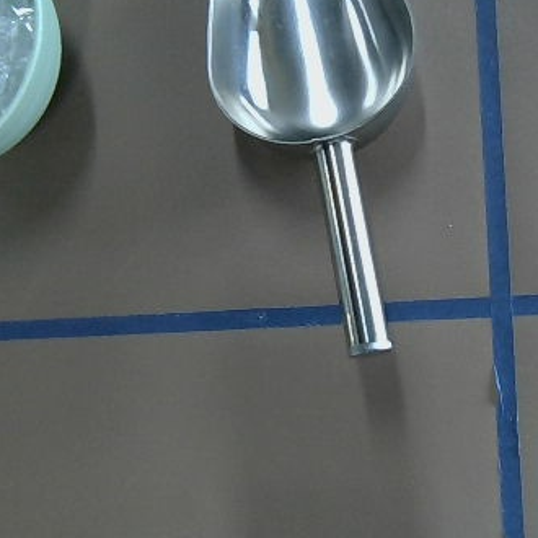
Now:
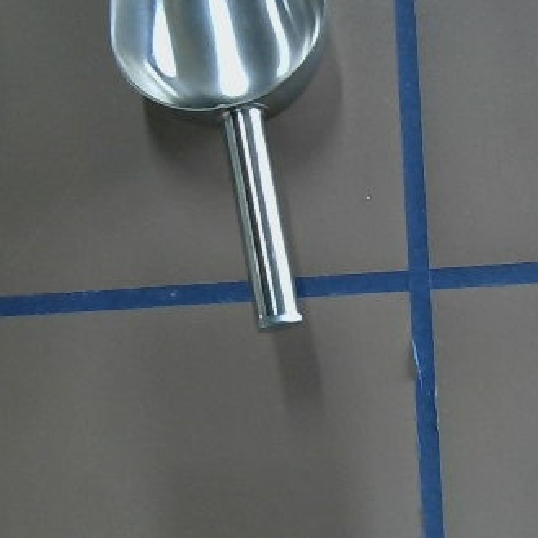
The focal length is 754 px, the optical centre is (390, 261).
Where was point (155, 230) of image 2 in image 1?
[244, 255]
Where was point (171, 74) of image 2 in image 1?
[264, 106]
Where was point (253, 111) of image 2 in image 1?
[344, 144]
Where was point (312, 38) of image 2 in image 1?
[399, 72]
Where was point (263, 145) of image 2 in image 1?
[354, 178]
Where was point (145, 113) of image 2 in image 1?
[236, 139]
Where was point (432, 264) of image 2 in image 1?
[514, 291]
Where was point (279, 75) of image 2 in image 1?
[366, 107]
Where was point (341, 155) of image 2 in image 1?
[424, 183]
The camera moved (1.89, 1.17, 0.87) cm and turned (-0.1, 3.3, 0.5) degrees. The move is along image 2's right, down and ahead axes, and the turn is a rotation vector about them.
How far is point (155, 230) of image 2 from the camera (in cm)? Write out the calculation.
In image 1: (244, 255)
Lens distortion: small
Corrected for the turn = (244, 255) rotated by (0.1, -3.3, -0.5) degrees = (198, 255)
Disparity in x = 198 − 155 = 43 px
Pixels from centre = 198 − 390 = -192 px
Depth = (focal length × move right − pixels from centre × move ahead) / disparity = (754 × 1.89 − (-192) × 0.87) / 43 = (1425.06 − (-167.04)) / 43 = 1592.1 / 43 = 37.0 cm
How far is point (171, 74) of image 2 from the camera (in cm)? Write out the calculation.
In image 1: (264, 106)
Lens distortion: small
Corrected for the turn = (264, 106) rotated by (0.1, -3.3, -0.5) degrees = (217, 104)
Disparity in x = 217 − 171 = 46 px
Pixels from centre = 217 − 390 = -173 px
Depth = (focal length × move right − pixels from centre × move ahead) / disparity = (754 × 1.89 − (-173) × 0.87) / 46 = (1425.06 − (-150.51)) / 46 = 1575.57 / 46 = 34.3 cm
